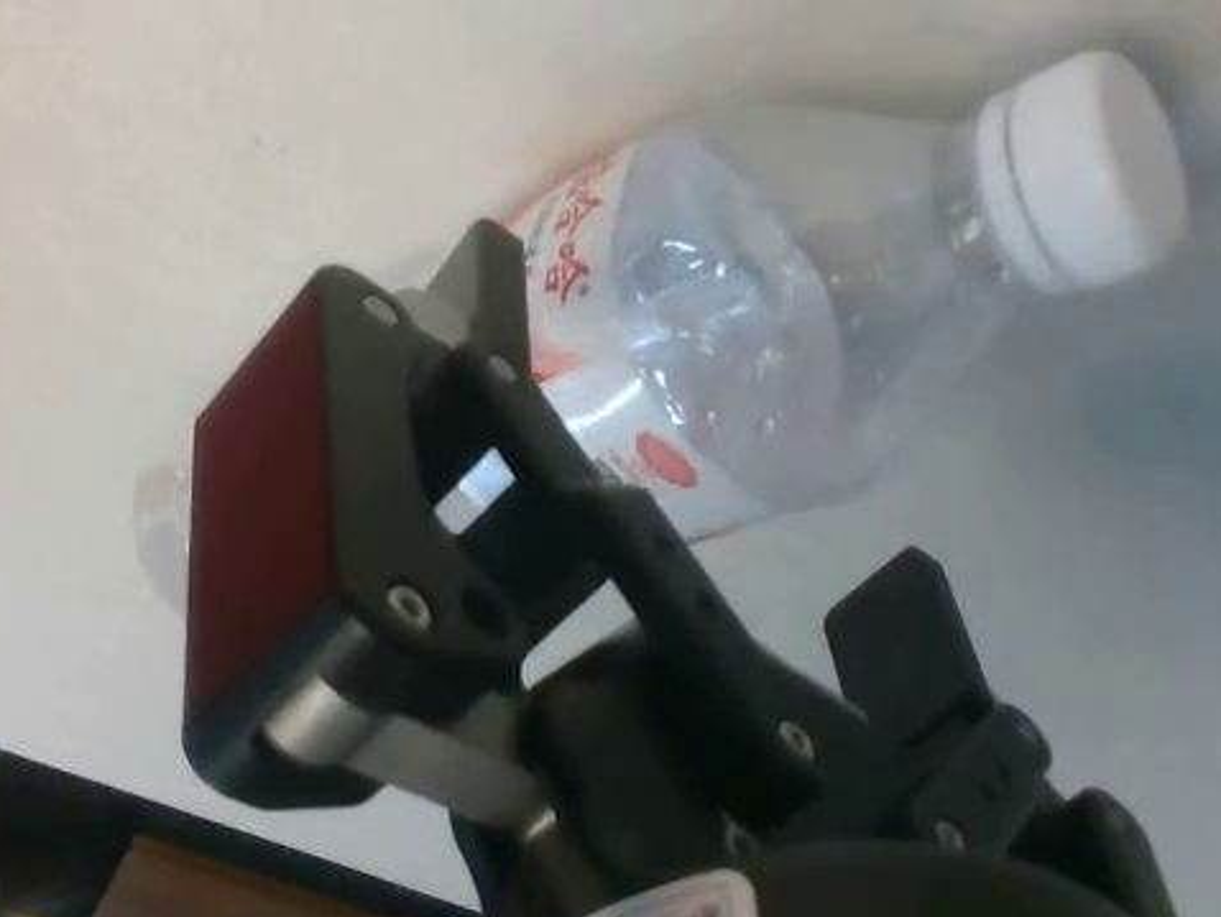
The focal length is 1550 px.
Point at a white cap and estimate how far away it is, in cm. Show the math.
Pixel: (1081, 185)
Endpoints: (1046, 72), (1115, 280)
Span in pixels = sqrt((1115 - 1046)^2 + (280 - 72)^2) = 219 px
Real span ≈ 3.1 cm
Distance from the camera = focal length * real span / span in pixels = 1550 * 3.1 / 219 = 21.9 cm
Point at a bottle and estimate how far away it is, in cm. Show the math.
Pixel: (759, 279)
Endpoints: (814, 111), (903, 428)
Span in pixels = sqrt((903 - 814)^2 + (428 - 111)^2) = 329 px
Real span ≈ 5.3 cm
Distance from the camera = focal length * real span / span in pixels = 1550 * 5.3 / 329 = 25.0 cm
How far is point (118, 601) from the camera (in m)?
0.503
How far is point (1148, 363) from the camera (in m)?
0.303
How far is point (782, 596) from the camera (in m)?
0.406
